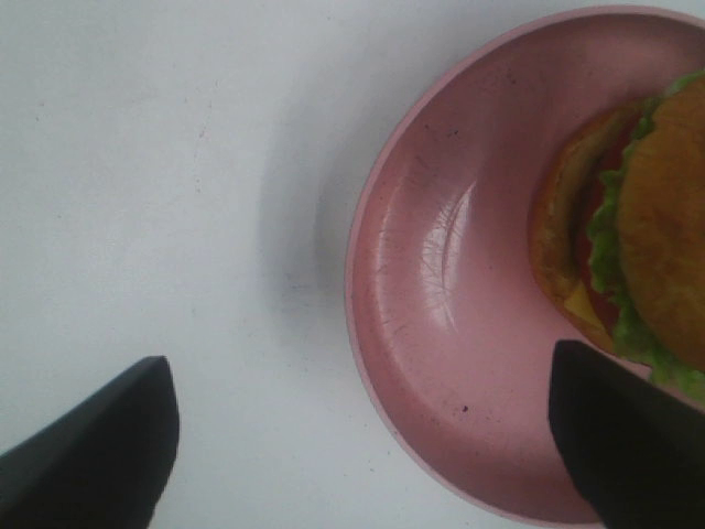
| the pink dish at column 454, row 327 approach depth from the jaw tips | 11.0 centimeters |
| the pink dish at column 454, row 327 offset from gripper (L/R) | Right by 4.7 centimeters |
